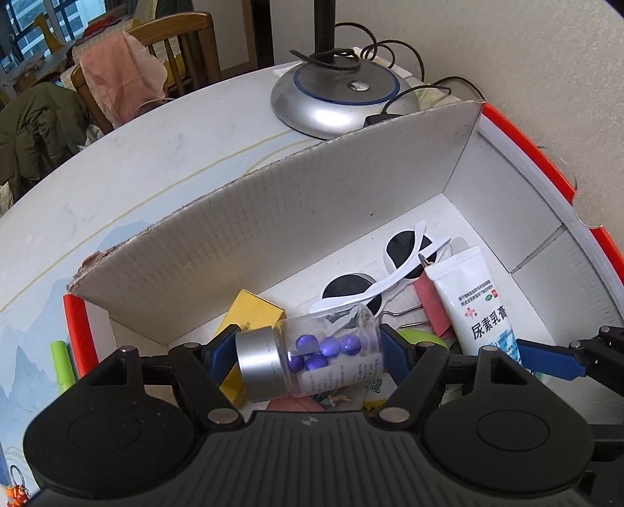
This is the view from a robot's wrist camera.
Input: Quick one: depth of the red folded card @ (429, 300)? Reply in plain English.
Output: The camera is 19.3 cm from the red folded card @ (429, 300).
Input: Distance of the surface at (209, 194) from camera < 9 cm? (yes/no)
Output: No.
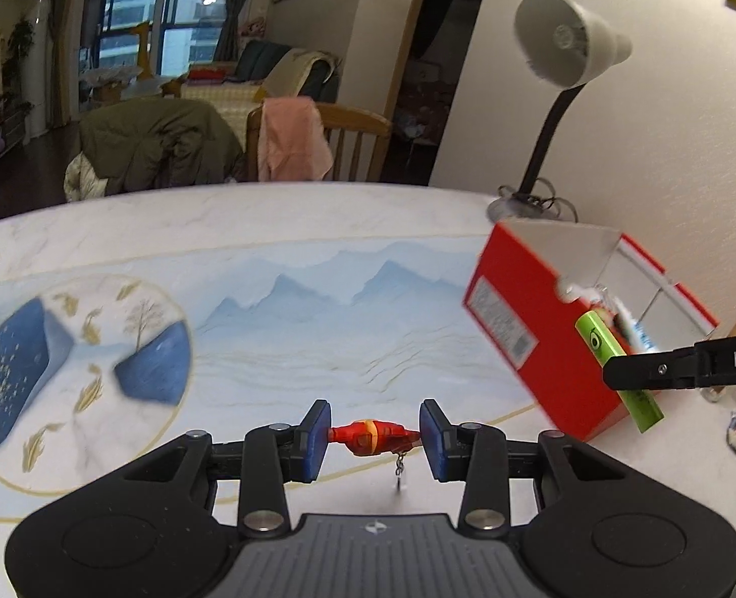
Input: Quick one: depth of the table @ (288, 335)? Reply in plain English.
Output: The camera is 34.1 cm from the table @ (288, 335).
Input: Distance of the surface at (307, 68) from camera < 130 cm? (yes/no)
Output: No.
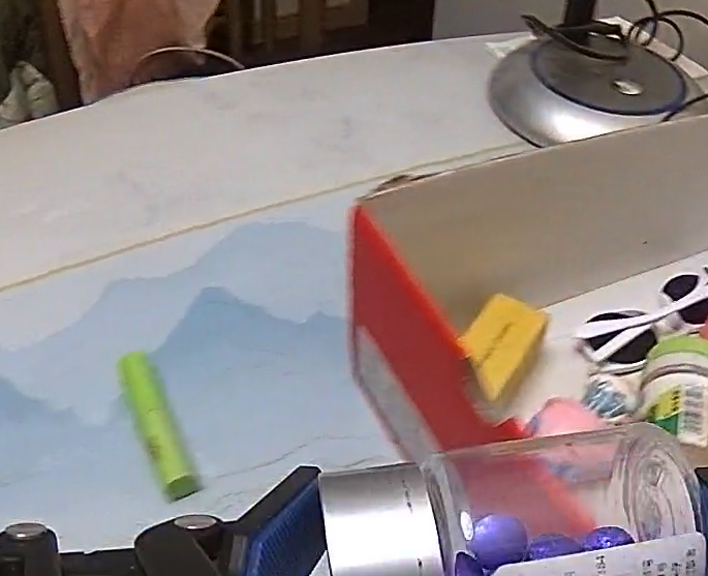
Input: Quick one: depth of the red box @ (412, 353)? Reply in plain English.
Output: The camera is 30.8 cm from the red box @ (412, 353).
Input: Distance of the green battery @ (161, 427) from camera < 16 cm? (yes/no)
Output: No.
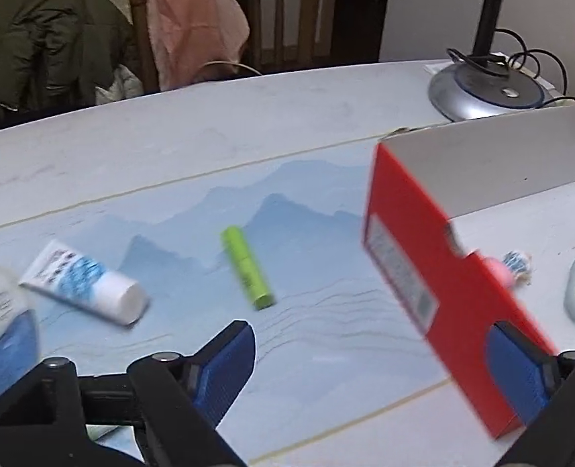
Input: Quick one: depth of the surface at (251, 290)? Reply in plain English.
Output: The camera is 39.4 cm from the surface at (251, 290).
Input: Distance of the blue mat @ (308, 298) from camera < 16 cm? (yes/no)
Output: No.
